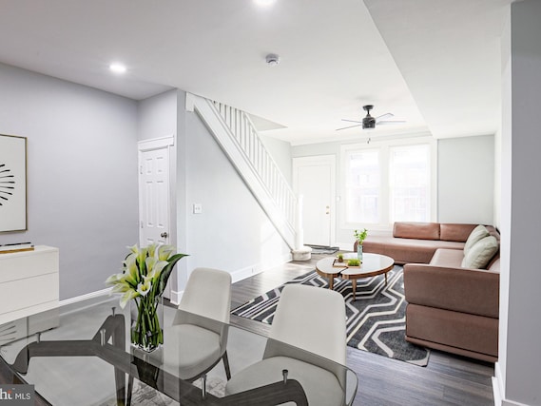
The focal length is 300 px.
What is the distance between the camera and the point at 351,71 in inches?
121

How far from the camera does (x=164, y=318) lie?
1864mm

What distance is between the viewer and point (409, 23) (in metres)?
1.85

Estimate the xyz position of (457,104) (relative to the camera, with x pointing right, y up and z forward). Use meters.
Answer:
(2.21, 1.17, 3.56)

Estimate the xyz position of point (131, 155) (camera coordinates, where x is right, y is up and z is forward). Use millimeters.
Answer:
(-1811, 619, 3970)

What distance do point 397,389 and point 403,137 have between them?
5159 mm

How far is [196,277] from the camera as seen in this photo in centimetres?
203

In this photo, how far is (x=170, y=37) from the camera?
2.40 metres

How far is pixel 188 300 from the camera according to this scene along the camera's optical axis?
6.55 feet

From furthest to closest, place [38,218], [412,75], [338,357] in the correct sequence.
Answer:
[38,218], [412,75], [338,357]

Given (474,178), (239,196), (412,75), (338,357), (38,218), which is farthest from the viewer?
(474,178)

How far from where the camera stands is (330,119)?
502 centimetres

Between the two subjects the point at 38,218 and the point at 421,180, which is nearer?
the point at 38,218

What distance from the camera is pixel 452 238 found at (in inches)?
211

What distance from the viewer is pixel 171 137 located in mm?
3586

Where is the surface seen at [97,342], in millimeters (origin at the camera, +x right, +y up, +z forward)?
(-888, -718, 1562)

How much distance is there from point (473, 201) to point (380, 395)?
489 centimetres

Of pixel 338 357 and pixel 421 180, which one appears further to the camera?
pixel 421 180

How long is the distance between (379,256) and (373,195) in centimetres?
242

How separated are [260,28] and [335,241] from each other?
5452mm

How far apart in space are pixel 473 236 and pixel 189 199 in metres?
3.74

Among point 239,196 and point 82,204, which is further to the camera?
point 239,196

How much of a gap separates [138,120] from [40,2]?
2084 millimetres
